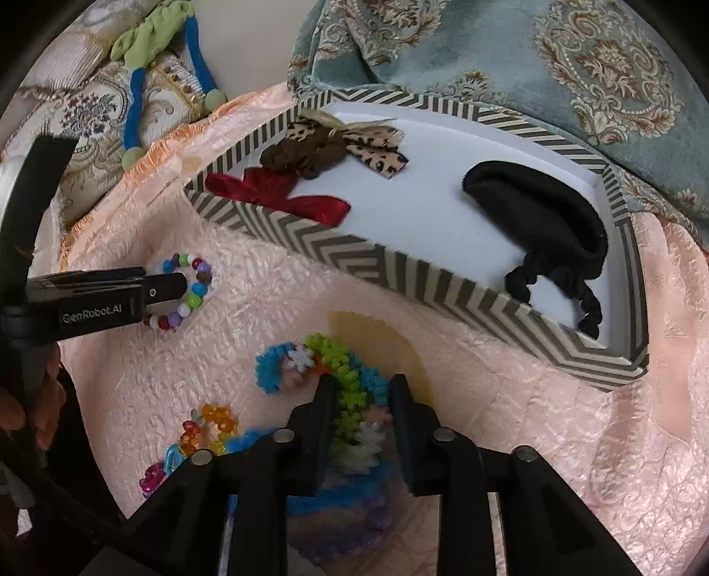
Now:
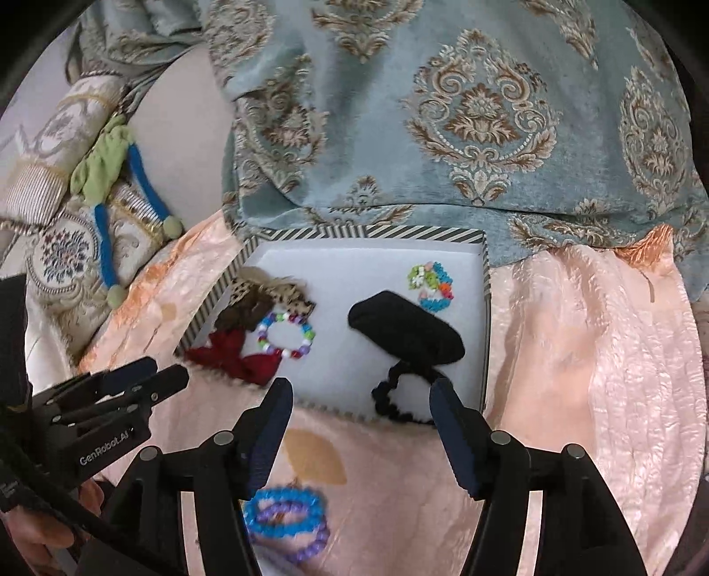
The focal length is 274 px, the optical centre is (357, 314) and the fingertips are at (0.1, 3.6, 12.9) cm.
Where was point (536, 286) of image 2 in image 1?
[651, 241]
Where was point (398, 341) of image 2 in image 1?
[539, 223]
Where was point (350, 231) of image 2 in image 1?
[456, 108]
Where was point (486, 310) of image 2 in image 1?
[622, 234]
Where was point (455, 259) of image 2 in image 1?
[568, 180]
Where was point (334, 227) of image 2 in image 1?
[437, 98]
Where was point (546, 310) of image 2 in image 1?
[658, 269]
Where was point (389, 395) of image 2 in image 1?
[529, 289]
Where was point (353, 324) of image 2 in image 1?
[471, 189]
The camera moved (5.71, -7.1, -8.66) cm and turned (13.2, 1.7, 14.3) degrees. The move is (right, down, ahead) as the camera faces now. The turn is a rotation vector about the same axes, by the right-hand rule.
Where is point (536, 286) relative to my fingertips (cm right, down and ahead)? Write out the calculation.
Same point in image 1: (651, 241)
Lens distortion: too large to triangulate
Depth by eye ~ 24.3 cm
Right of the camera ~ 18.9 cm
Down from the camera ~ -2.9 cm
From the fingertips = (right, down, depth) - fingertips = (18.9, -2.9, 24.3) - (0.1, 3.6, 12.9) = (18.8, -6.5, 11.4) cm
Between the fingers? no
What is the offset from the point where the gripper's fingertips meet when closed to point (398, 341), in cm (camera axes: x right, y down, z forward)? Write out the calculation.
Same point in image 1: (539, 223)
Lens distortion: too large to triangulate
Depth by eye ~ 23.4 cm
Right of the camera = (x - centre x) * depth / focal length = (398 - 357) * 23.4 / 274 = 3.5 cm
Down from the camera = (y - centre y) * depth / focal length = (341 - 314) * 23.4 / 274 = 2.3 cm
From the fingertips = (right, down, depth) - fingertips = (3.5, 2.3, 23.4) - (0.1, 3.6, 12.9) = (3.4, -1.3, 10.5) cm
Between the fingers? no
